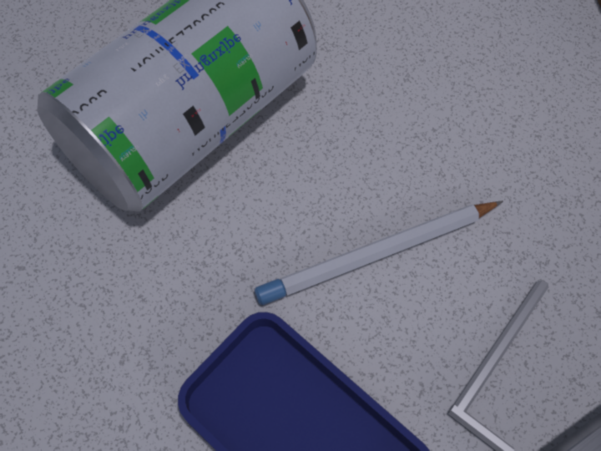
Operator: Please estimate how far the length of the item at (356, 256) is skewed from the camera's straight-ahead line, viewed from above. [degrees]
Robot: 64
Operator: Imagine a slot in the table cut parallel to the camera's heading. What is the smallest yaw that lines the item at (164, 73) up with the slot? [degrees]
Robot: 40
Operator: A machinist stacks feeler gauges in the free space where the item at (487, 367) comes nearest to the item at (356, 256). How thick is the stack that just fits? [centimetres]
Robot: 4
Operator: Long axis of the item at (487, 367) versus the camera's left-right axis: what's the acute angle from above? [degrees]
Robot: 52
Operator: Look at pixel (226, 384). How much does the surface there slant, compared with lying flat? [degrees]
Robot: 0
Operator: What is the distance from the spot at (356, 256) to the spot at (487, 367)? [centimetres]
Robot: 8
